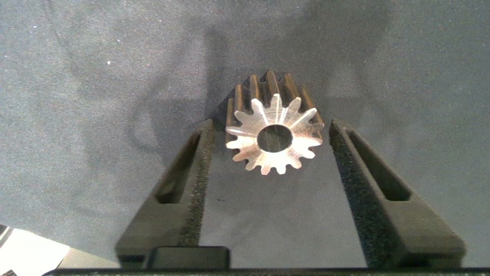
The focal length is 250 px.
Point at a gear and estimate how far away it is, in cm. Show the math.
Location: (274, 123)
Edges: (227, 123), (322, 123)
Apparent span = 322 - 227 = 95 px
True span ≈ 3.9 cm
Distance from the camera = focal length * true span / apparent span = 250 * 3.9 / 95 = 10.3 cm
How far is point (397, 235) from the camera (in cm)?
6.6
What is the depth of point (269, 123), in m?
0.100
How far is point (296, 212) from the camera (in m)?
0.179
